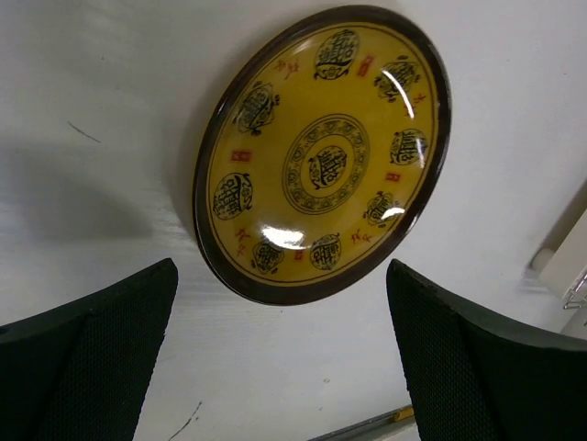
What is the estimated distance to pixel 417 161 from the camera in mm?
213

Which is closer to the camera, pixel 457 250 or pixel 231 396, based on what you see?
pixel 231 396

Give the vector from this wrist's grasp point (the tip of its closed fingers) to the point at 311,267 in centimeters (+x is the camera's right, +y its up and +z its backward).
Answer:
(1.7, -0.9, -6.2)

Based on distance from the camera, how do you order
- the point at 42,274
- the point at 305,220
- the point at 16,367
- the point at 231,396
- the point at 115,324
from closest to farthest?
the point at 16,367
the point at 115,324
the point at 42,274
the point at 305,220
the point at 231,396

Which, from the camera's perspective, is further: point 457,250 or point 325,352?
point 457,250

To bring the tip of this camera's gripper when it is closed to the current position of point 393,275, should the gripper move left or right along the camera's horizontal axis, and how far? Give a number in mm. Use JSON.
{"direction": "right", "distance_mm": 43}

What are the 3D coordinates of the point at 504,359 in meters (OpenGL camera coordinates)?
(0.038, -0.024, -0.064)

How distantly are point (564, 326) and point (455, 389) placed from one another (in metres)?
0.859

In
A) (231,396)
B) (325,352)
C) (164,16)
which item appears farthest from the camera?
(325,352)

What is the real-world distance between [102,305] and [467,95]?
0.228m

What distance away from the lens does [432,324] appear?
97 millimetres

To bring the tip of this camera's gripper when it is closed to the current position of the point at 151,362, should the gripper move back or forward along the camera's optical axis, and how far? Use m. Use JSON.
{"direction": "back", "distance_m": 0.027}

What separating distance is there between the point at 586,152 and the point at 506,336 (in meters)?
0.403

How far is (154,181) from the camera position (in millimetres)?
146

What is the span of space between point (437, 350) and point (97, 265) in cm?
13.4

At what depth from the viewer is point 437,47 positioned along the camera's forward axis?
0.191m

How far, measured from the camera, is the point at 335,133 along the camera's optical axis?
17.8cm

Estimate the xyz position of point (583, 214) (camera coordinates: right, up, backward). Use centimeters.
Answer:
(32.4, 1.0, -39.8)

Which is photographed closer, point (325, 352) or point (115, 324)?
point (115, 324)

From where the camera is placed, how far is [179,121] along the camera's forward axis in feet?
0.458

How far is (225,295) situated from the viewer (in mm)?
197

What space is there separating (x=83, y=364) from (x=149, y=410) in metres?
0.153

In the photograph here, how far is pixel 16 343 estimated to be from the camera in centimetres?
6.5

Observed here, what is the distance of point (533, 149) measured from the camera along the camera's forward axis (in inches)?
11.86

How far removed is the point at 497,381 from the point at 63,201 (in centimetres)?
14.4

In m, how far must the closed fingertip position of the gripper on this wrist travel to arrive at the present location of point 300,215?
0.049

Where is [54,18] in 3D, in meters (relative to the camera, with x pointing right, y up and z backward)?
(-0.071, 0.061, -0.107)
